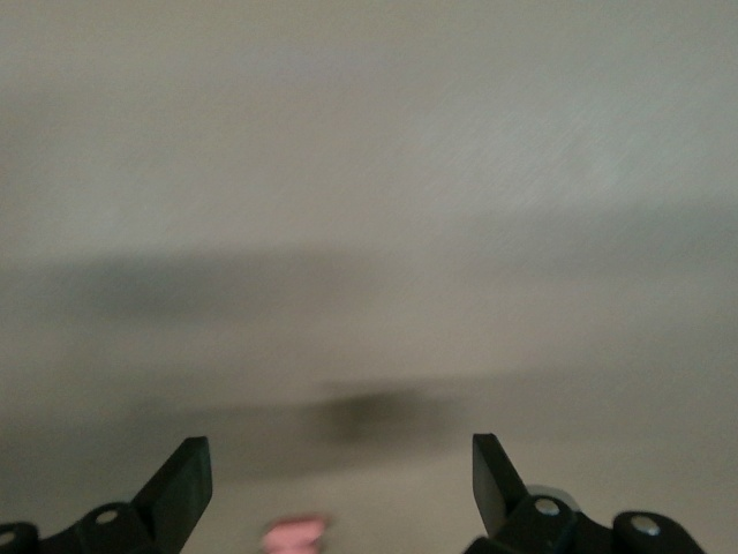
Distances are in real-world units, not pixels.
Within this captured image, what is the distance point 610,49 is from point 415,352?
0.156m

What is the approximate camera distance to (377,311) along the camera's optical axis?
0.663 feet

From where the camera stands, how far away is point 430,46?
0.618 feet

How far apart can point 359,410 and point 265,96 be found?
5.75 inches

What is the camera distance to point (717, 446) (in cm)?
21.0

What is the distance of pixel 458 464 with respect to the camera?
211mm

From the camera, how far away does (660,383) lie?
0.207m

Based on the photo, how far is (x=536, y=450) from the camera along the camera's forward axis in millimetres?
211

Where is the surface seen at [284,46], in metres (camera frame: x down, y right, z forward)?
(-0.099, -0.037, 0.188)

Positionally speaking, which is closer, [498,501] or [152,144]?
[498,501]

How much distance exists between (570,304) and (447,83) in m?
0.112

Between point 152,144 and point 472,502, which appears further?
point 472,502

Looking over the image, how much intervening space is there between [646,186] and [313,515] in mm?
216

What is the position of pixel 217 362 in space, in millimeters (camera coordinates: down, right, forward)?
(39, -71, 204)

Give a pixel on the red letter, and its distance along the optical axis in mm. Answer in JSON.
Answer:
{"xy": [294, 534], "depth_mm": 208}

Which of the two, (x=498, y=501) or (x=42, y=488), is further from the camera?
(x=42, y=488)

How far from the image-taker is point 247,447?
0.687 feet

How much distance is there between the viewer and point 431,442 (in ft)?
0.688
